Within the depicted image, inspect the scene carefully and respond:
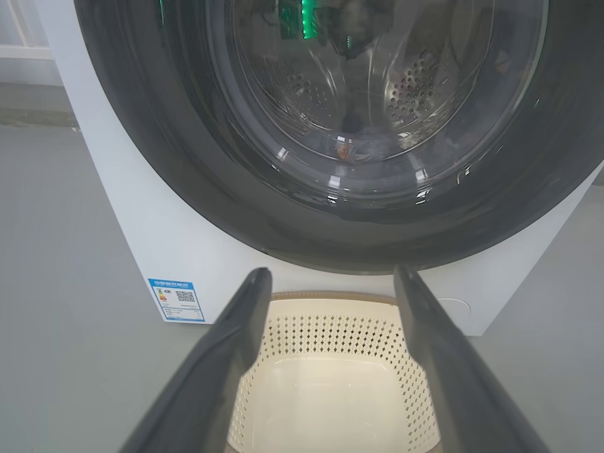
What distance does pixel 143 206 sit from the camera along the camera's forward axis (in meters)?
0.405

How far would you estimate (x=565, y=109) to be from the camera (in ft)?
0.790

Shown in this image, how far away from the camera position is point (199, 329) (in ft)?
1.932

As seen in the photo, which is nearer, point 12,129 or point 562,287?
point 562,287

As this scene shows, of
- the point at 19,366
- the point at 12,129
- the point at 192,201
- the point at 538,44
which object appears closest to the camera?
the point at 538,44

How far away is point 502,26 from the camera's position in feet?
0.788

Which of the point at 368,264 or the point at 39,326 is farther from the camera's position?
the point at 39,326

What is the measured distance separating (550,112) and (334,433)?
0.493 m

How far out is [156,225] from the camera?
424 millimetres

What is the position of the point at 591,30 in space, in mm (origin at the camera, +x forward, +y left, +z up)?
(204, -227, 156)

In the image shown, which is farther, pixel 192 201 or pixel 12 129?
pixel 12 129

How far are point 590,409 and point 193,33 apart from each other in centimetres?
75.0

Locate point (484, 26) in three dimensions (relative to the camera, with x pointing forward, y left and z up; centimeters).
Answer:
(24.8, -16.2, 17.9)

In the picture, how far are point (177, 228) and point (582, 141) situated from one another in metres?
0.461

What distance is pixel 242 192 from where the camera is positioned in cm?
34.4

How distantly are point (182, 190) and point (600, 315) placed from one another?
0.829 m

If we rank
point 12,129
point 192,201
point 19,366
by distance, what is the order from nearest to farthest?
point 192,201, point 19,366, point 12,129

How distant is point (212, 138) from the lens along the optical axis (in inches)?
12.48

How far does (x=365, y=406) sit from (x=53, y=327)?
55.9 centimetres

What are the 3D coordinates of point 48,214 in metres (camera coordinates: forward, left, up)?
(0.811, 0.614, 0.030)

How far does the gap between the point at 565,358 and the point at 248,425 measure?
0.565 metres

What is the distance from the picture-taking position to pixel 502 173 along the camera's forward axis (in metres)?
0.292

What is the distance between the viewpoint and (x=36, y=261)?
2.308ft
